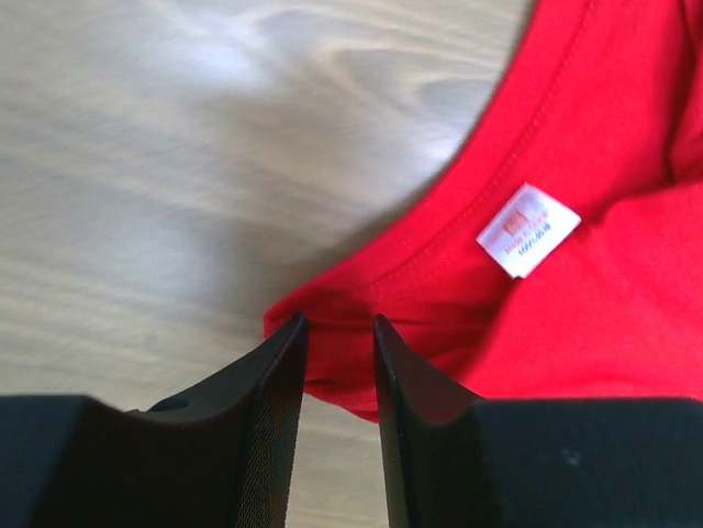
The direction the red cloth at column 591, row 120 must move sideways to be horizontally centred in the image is left.
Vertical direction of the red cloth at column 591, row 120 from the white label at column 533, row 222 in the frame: up
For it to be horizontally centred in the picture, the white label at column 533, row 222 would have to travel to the left.
